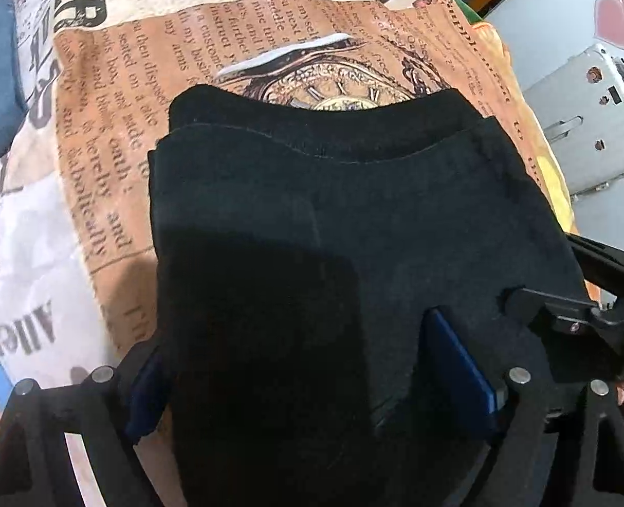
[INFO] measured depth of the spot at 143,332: 112 millimetres.
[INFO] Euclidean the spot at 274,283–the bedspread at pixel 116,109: 127 millimetres.
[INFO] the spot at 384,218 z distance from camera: 127 millimetres.
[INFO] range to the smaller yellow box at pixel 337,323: No smaller yellow box visible.
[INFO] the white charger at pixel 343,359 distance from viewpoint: White charger not visible.
